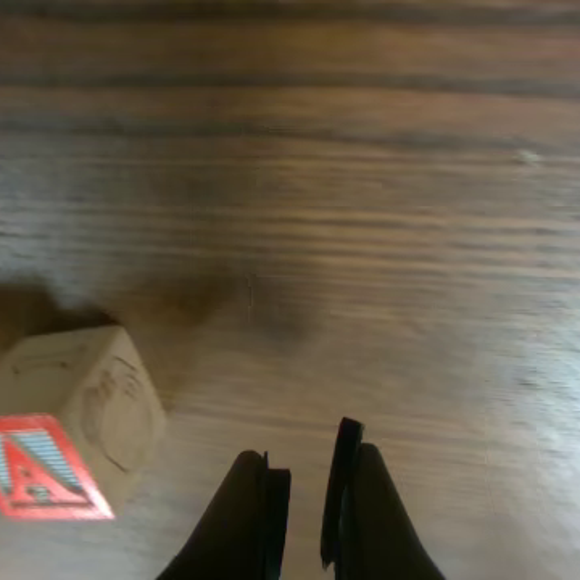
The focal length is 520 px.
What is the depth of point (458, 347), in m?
0.108
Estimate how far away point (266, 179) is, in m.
0.098
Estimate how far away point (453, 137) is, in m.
0.088
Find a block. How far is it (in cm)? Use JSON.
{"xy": [55, 435], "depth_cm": 9.6}
